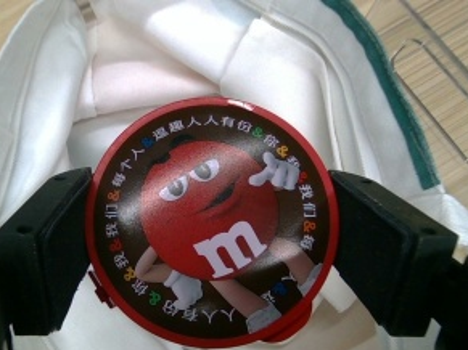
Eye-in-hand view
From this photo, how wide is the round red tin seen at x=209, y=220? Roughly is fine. Measured across, the round red tin seen at x=209, y=220 comes to 6 cm.
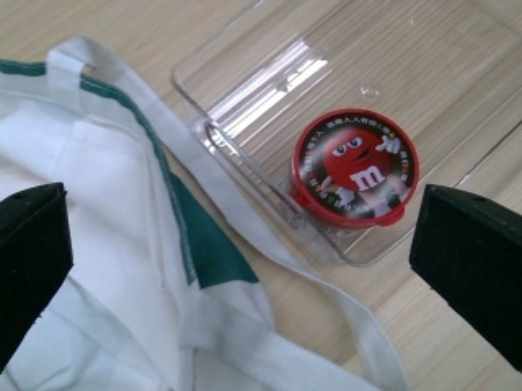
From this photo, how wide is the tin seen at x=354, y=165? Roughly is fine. Measured across, the tin seen at x=354, y=165 comes to 7 cm.
